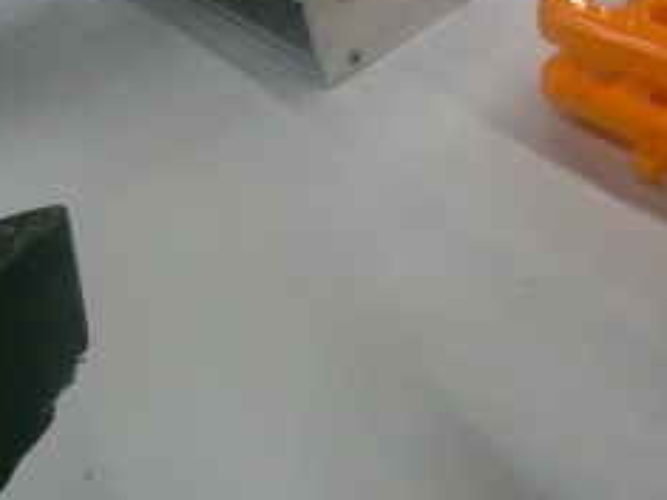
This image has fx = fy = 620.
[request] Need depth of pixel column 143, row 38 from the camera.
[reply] 33.0 cm
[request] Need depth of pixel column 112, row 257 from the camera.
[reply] 22.8 cm
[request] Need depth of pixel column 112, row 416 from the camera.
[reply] 18.4 cm
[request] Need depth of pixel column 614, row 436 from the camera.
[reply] 15.3 cm
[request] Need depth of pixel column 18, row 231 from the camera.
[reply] 8.0 cm
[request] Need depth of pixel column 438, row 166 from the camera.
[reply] 22.6 cm
